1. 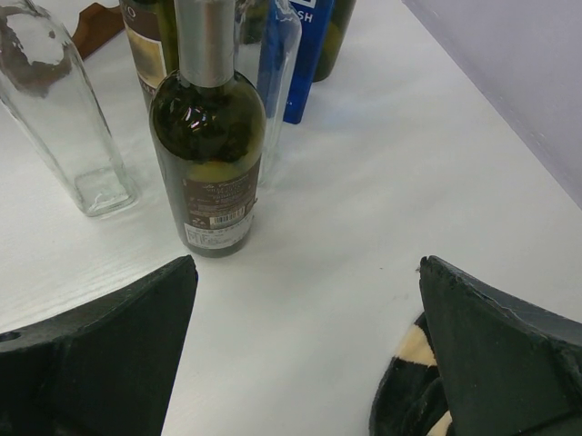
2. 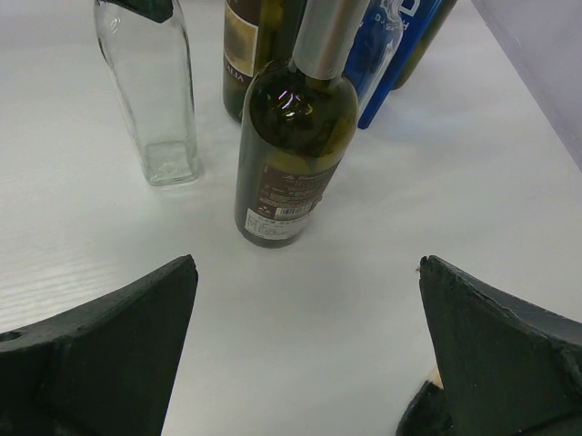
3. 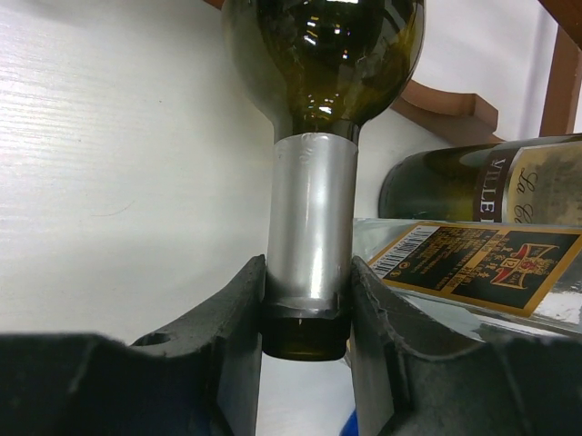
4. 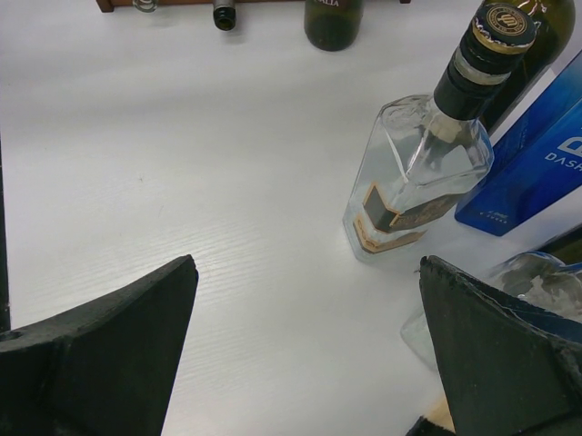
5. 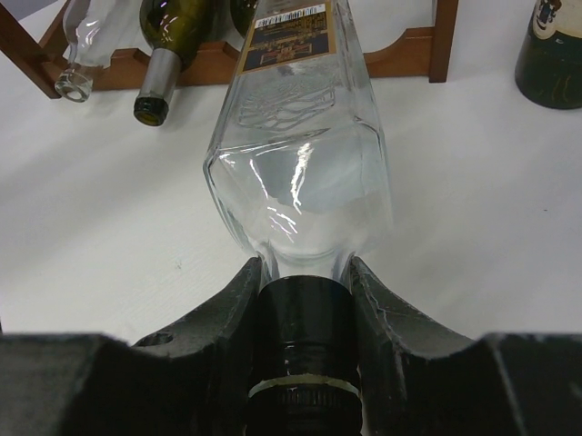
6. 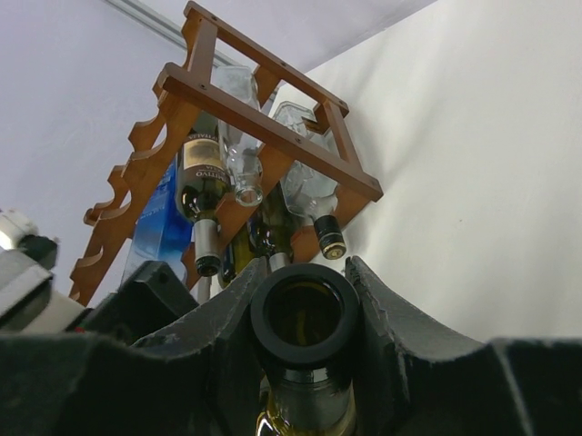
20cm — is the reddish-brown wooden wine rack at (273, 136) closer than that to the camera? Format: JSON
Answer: {"estimate": false}
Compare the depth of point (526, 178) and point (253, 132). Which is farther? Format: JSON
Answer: {"estimate": "point (253, 132)"}
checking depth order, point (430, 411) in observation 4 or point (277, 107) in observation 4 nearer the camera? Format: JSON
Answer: {"estimate": "point (430, 411) in observation 4"}
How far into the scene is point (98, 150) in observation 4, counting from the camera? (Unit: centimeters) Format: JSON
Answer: {"estimate_cm": 45.9}
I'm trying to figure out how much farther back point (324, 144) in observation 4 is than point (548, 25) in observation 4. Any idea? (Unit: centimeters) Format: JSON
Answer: {"estimate_cm": 19.5}
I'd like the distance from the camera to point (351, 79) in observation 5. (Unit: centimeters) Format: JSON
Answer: {"estimate_cm": 15.3}
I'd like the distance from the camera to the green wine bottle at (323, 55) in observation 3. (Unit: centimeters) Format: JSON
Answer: {"estimate_cm": 12.3}
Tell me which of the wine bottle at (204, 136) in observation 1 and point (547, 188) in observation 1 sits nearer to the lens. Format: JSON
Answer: {"estimate": "wine bottle at (204, 136) in observation 1"}
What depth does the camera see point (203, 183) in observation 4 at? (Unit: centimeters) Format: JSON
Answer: {"estimate_cm": 44.7}
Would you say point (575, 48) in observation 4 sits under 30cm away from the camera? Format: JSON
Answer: {"estimate": false}
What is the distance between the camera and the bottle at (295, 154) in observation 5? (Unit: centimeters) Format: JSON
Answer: {"estimate_cm": 13.1}
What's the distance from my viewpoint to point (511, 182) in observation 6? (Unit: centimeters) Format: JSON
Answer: {"estimate_cm": 32.3}
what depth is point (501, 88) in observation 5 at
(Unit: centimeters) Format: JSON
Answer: {"estimate_cm": 32.7}
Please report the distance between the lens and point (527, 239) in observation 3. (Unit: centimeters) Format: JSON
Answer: {"estimate_cm": 13.0}
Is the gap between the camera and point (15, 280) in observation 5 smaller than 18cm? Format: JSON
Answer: {"estimate": false}
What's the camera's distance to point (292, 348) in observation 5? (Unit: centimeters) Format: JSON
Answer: {"estimate_cm": 10.1}
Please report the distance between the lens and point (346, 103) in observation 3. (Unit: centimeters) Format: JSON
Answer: {"estimate_cm": 12.8}
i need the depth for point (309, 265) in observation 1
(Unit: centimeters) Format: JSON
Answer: {"estimate_cm": 41.8}
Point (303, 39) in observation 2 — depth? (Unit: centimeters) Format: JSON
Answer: {"estimate_cm": 19.7}
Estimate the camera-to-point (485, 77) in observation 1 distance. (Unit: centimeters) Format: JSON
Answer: {"estimate_cm": 57.6}
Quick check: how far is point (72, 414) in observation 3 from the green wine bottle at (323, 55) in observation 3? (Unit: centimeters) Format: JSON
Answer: {"estimate_cm": 11.4}
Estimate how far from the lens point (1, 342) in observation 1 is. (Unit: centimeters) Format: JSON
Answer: {"estimate_cm": 7.3}
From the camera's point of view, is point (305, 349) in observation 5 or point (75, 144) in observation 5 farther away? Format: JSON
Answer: {"estimate": "point (75, 144) in observation 5"}
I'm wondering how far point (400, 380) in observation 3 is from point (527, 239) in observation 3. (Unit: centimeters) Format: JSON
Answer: {"estimate_cm": 8.9}
